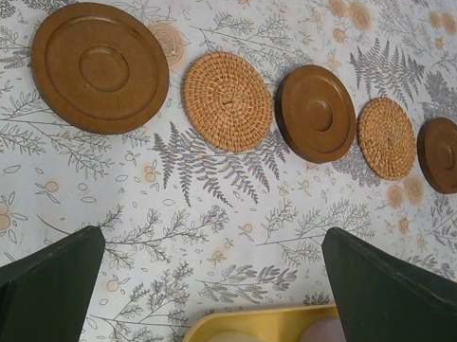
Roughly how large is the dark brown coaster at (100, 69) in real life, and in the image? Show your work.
Actual size ~ 10.6 cm
Edge pixels: (32, 68), (167, 68)
Size in pixels = 167 - 32 = 135 px
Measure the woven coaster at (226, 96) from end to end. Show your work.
Actual size ~ 9.8 cm
Edge pixels: (204, 56), (251, 148)
Size in pixels = sqrt((251 - 204)**2 + (148 - 56)**2) = 103 px
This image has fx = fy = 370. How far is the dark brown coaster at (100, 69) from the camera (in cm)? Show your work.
Distance = focal length * actual size / size in pixels = 370 * 10.6 / 135 = 29.1 cm
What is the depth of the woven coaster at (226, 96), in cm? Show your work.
Distance = focal length * actual size / size in pixels = 370 * 9.8 / 103 = 35.2 cm
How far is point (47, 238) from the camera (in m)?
0.271
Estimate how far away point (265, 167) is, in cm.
37.3
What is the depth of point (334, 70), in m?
0.440
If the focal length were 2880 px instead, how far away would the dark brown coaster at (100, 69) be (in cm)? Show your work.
Distance = focal length * actual size / size in pixels = 2880 * 10.6 / 135 = 226.1 cm
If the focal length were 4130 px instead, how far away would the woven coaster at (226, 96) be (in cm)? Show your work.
Distance = focal length * actual size / size in pixels = 4130 * 9.8 / 103 = 393.0 cm
